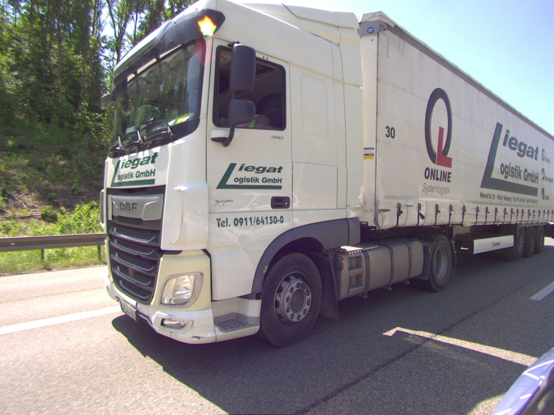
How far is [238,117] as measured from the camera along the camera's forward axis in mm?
3206

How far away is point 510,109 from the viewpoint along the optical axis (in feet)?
28.9

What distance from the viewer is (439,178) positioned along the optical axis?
6017mm

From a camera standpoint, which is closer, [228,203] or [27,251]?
[228,203]

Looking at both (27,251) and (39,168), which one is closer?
(27,251)

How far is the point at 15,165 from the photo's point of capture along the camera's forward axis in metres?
20.9

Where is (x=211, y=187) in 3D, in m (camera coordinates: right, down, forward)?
(-0.58, -0.17, 3.01)

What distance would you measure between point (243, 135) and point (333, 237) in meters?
1.64

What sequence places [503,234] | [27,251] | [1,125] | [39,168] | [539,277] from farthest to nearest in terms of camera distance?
[1,125]
[39,168]
[503,234]
[27,251]
[539,277]

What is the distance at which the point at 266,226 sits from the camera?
3.38 m

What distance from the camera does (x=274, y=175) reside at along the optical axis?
3.45 meters

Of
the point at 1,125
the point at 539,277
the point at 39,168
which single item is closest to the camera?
the point at 539,277

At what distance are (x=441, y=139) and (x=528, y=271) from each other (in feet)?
14.5

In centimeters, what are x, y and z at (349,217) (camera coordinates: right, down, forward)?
(91, 12, 436)

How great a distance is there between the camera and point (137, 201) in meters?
4.19

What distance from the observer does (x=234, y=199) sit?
3.16 metres

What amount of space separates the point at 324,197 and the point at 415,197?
2161mm

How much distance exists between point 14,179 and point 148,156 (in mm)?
20695

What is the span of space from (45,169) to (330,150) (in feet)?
78.6

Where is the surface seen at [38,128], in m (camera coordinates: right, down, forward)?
(-20.47, -6.52, 28.32)

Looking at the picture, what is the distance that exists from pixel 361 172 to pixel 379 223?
84 centimetres

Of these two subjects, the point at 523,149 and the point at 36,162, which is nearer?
the point at 523,149

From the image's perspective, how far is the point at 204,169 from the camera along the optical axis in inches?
121
